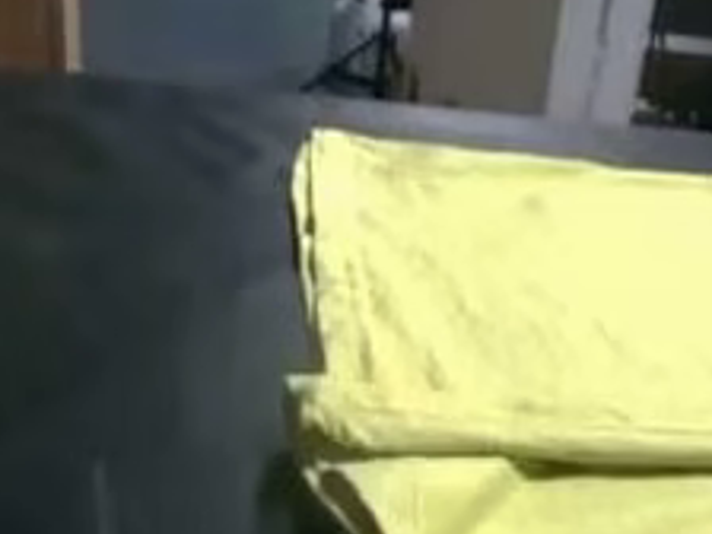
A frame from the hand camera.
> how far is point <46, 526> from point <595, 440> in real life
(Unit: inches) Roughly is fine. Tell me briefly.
The real-world distance between point <595, 440> and point <46, 526> is approximately 6 in.
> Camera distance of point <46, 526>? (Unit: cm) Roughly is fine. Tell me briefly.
From where the picture was taken, point <46, 526> is about 25 cm away.
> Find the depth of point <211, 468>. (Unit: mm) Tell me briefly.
From the lens, point <211, 468> is about 274 mm away.
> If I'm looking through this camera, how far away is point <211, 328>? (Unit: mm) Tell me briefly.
In this image, the depth of point <211, 328> is roughly 345 mm.
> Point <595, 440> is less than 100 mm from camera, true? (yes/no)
No.
